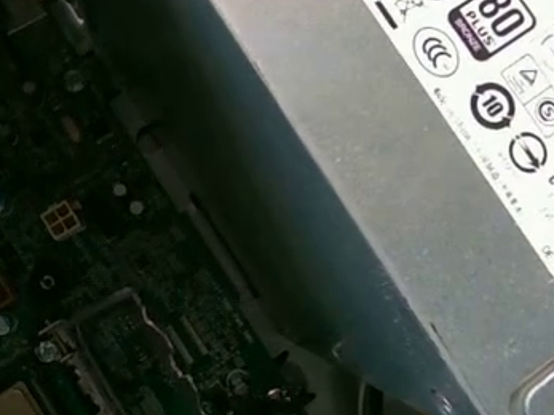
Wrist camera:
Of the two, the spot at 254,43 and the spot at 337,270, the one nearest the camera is the spot at 254,43.
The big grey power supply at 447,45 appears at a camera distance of 9.1 centimeters.
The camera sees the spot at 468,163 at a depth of 9.0 centimeters.
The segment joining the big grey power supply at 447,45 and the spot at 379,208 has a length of 2.6 centimeters.
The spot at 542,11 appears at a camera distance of 9.4 centimeters.
